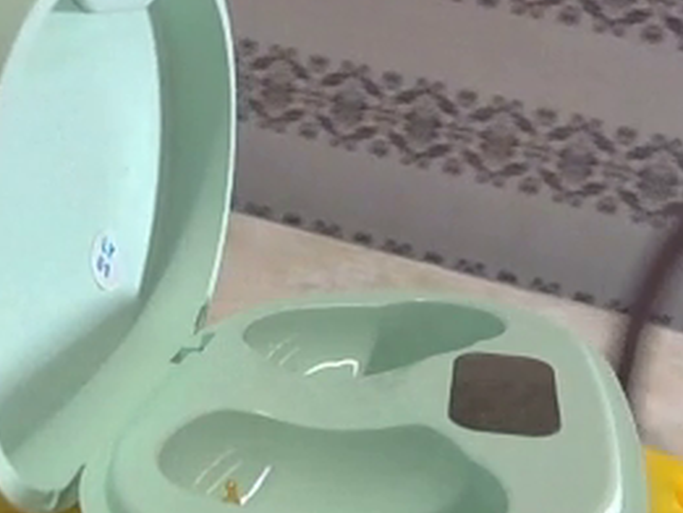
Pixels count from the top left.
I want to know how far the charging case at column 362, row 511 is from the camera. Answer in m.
0.07 m
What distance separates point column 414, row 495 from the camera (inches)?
3 in
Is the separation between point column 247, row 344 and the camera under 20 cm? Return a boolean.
true
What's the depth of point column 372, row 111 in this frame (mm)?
792 mm
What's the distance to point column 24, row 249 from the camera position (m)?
0.08 m
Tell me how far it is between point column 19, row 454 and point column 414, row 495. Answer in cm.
3 cm
